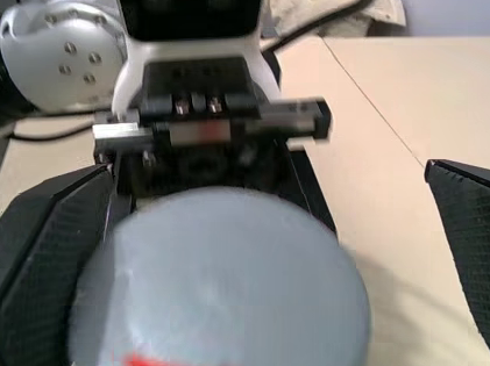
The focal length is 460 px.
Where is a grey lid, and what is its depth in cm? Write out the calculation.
Position in the image: (217, 280)
Edges: (76, 301), (367, 303)
Apparent size = √((367 − 76)² + (303 − 301)²) = 291 px
Real size ≈ 5.0 cm
Depth = focal length × real size / apparent size = 460 × 5.0 / 291 = 7.9 cm
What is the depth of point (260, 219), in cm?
8.4
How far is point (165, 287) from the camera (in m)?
0.073
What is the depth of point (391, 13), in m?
1.018
